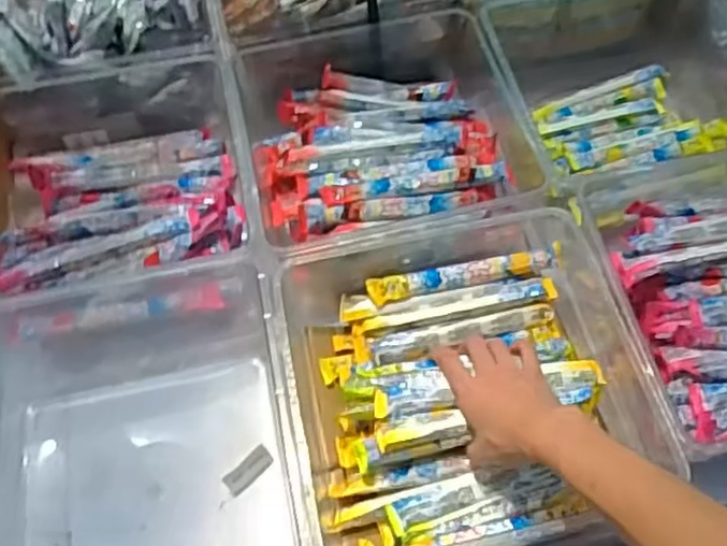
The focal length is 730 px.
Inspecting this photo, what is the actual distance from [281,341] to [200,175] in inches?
12.37

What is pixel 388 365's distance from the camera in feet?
2.264

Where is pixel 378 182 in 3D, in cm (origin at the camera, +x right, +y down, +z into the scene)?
(1.7, -9.6, 77.4)

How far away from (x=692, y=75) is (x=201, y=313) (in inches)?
29.32

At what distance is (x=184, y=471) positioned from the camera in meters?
0.764

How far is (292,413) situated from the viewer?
2.016 feet

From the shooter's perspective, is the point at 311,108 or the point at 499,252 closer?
the point at 499,252

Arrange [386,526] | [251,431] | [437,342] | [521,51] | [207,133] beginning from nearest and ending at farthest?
1. [386,526]
2. [437,342]
3. [251,431]
4. [207,133]
5. [521,51]

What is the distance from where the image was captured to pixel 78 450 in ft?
2.488

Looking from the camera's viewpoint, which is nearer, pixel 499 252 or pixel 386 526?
pixel 386 526

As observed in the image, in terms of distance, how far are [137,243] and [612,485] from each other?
1.782ft

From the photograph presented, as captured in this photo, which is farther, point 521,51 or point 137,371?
point 521,51

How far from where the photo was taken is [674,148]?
848 millimetres

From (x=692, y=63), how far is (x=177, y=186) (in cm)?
72.2

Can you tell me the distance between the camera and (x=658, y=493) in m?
0.429

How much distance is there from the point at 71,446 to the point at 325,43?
22.74 inches

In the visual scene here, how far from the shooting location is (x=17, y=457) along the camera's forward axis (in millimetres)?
761

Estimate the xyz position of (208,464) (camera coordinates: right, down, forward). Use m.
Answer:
(-0.160, 0.199, 0.770)

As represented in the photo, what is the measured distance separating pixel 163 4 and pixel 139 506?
0.613m

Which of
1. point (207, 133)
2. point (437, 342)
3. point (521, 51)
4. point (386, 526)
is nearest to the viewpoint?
point (386, 526)

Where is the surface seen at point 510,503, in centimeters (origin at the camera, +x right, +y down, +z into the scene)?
(13.0, 20.4, 63.7)

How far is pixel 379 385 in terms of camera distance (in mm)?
662

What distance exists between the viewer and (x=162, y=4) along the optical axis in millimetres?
959
